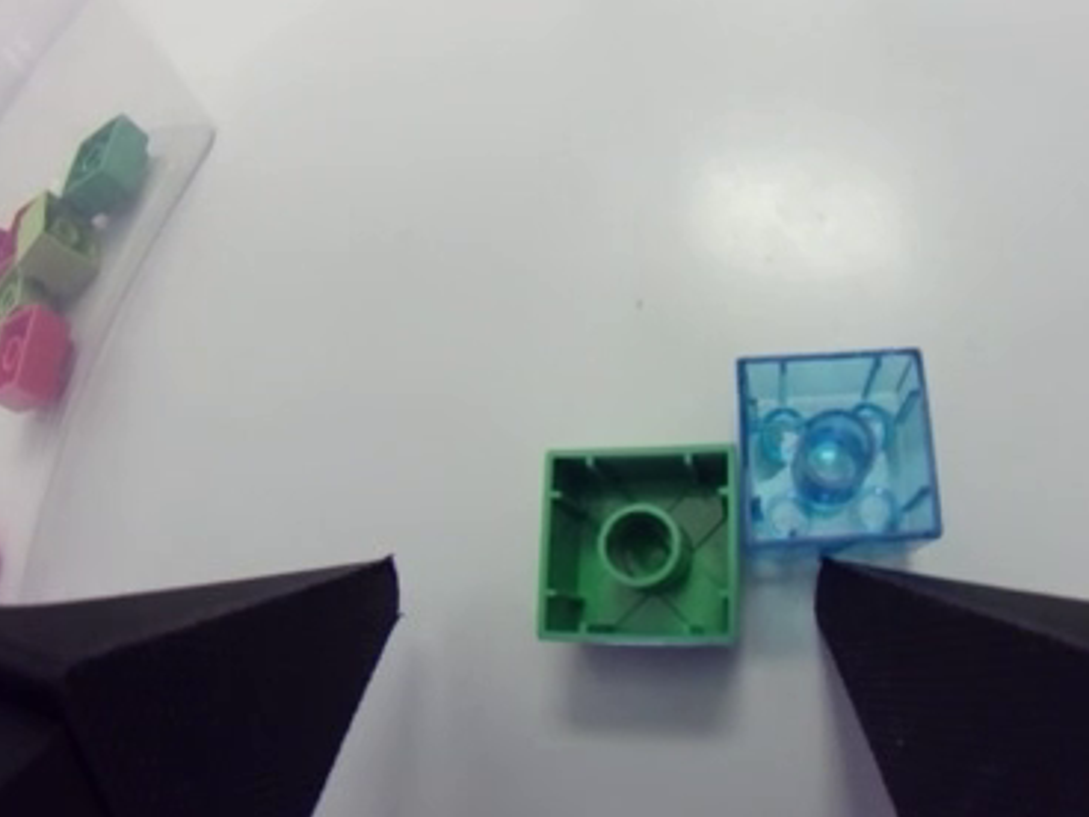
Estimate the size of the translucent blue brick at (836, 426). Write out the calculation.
Physical span ~ 3.2 cm
Edge pixels: (832, 352), (843, 545)
Span in the image = sqrt((843 - 832)**2 + (545 - 352)**2) = 193 px
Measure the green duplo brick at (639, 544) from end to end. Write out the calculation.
Physical span ~ 3.3 cm
Edge pixels: (639, 451), (639, 643)
Span in the image = 643 - 451 = 192 px
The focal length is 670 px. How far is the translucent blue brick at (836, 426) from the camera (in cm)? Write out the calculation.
Distance = focal length * physical span / span in the image = 670 * 3.2 / 193 = 11.1 cm
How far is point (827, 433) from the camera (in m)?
0.107
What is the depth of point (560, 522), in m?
0.112
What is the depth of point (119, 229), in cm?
18.5
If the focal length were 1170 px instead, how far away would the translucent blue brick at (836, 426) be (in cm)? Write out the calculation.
Distance = focal length * physical span / span in the image = 1170 * 3.2 / 193 = 19.4 cm
